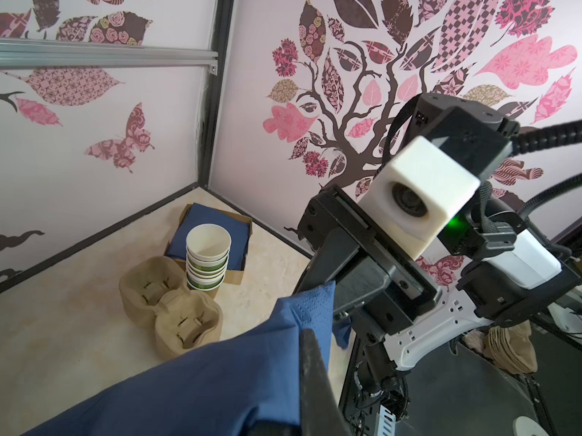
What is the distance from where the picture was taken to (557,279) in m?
0.325

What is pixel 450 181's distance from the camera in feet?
0.336

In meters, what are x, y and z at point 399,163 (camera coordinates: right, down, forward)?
(0.049, -0.023, 0.109)

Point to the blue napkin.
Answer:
(207, 377)

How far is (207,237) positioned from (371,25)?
581 millimetres

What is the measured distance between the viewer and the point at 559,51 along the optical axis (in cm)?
43.8

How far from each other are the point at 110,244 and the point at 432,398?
91.1 cm

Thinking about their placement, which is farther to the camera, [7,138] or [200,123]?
[200,123]

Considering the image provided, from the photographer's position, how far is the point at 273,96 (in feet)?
2.369

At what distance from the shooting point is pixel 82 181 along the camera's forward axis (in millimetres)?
601

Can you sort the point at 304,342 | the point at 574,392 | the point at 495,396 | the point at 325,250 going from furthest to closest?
1. the point at 574,392
2. the point at 495,396
3. the point at 325,250
4. the point at 304,342

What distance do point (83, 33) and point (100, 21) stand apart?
0.040 m

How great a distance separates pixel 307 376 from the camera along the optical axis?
0.071m

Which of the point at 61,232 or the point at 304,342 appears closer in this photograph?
the point at 304,342

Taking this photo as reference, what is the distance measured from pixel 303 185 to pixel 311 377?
2.484 feet

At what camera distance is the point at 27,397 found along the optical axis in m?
0.422

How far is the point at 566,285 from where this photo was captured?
0.321 m

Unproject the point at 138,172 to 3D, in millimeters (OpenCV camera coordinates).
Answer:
(-455, -128, 735)
